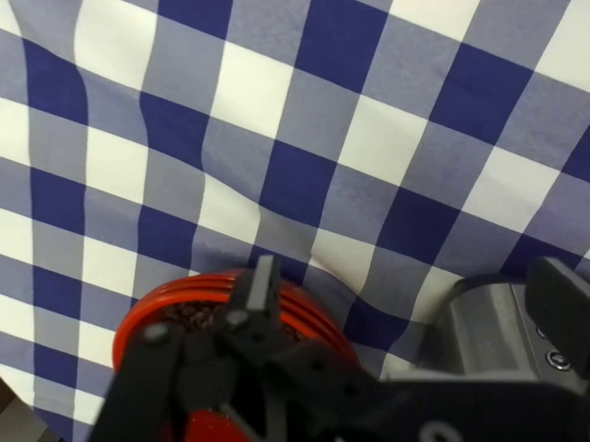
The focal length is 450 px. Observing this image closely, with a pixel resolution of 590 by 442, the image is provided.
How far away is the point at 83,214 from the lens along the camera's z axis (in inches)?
13.16

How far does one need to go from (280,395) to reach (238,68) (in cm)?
21.1

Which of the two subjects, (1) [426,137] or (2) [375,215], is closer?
(1) [426,137]

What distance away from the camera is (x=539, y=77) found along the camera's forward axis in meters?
0.23

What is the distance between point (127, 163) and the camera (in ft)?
1.00

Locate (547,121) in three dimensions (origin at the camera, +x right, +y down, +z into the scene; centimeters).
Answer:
(13.9, -5.4, 24.1)

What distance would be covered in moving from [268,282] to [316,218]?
16.0 centimetres

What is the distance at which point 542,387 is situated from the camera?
9.2 centimetres

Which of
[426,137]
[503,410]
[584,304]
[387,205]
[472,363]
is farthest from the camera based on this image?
[387,205]

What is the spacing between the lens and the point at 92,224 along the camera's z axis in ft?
1.10

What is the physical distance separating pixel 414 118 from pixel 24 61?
24.0cm

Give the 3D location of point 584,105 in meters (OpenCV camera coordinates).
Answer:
(0.154, -0.062, 0.234)

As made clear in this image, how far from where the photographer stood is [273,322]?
125 mm

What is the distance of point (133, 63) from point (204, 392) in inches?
8.75

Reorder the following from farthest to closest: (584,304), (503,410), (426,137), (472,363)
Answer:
1. (426,137)
2. (472,363)
3. (584,304)
4. (503,410)

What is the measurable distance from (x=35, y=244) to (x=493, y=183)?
1.094ft

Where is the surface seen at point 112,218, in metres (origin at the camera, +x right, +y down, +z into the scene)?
(-0.130, -0.002, 0.330)

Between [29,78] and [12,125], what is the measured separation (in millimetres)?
39

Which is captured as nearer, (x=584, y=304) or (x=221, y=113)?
(x=584, y=304)

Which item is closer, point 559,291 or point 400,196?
point 559,291

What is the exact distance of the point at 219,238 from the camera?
319 millimetres

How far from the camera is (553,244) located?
0.27m

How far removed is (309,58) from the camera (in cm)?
25.1
